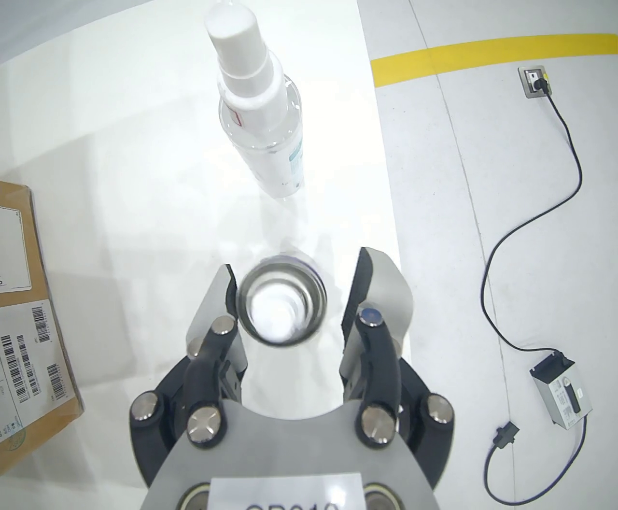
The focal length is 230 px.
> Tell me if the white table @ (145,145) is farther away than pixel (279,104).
Yep
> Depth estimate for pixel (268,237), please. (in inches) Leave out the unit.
8.1
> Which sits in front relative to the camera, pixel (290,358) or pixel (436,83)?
pixel (290,358)
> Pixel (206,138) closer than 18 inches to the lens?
Yep
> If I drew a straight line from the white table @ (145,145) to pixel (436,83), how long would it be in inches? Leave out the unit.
35.4
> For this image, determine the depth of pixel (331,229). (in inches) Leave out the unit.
8.0
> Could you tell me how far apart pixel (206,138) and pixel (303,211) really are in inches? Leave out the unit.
4.2
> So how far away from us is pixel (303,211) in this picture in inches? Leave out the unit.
8.0
